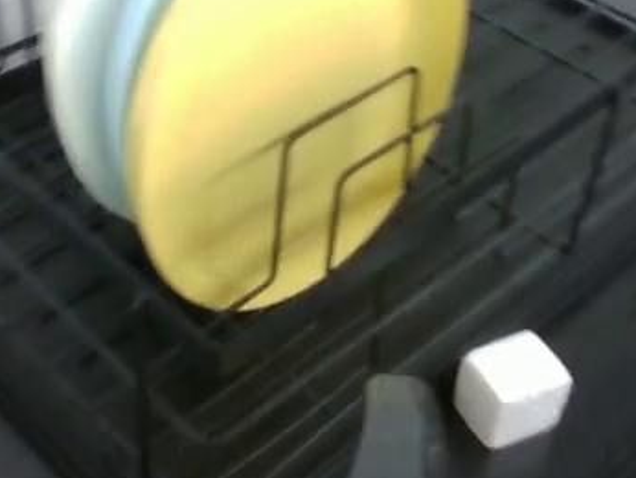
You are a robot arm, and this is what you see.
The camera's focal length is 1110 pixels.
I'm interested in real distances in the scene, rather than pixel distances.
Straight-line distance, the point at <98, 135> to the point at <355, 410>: 16.2 cm.
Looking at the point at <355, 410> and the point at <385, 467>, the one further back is the point at <355, 410>.
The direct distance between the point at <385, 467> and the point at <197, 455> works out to 38.2 cm.
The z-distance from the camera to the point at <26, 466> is 46.2 cm.
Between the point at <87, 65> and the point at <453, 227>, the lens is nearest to the point at <87, 65>.
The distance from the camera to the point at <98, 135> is 43.6 cm.
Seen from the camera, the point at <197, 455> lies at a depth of 46.3 cm.
